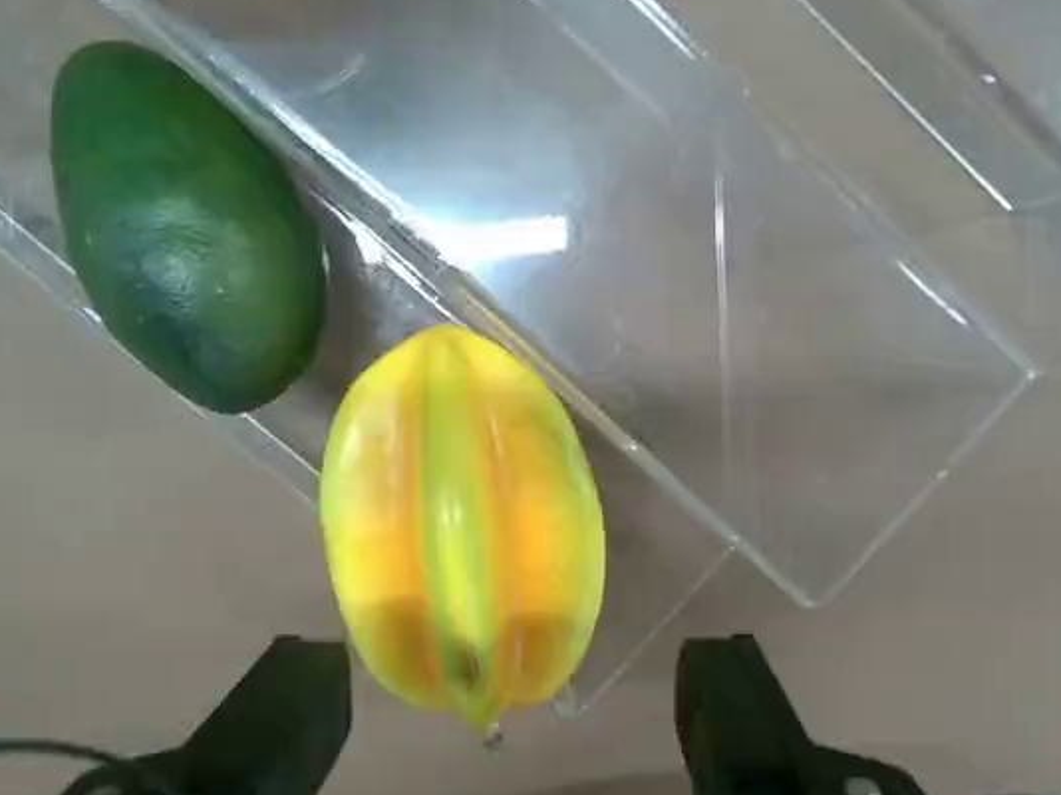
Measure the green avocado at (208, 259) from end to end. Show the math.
Real span ≈ 8.5 cm
Endpoints: (54, 105), (308, 359)
Span in the image = √((308 − 54)² + (359 − 105)²) = 359 px
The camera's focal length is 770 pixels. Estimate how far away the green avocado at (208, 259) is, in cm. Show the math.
Depth = focal length × real span / span in the image = 770 × 8.5 / 359 = 18.2 cm
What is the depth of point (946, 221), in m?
0.268
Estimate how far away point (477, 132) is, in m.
0.255
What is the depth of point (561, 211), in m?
0.260
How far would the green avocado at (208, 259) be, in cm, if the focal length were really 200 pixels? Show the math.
Depth = focal length × real span / span in the image = 200 × 8.5 / 359 = 4.7 cm
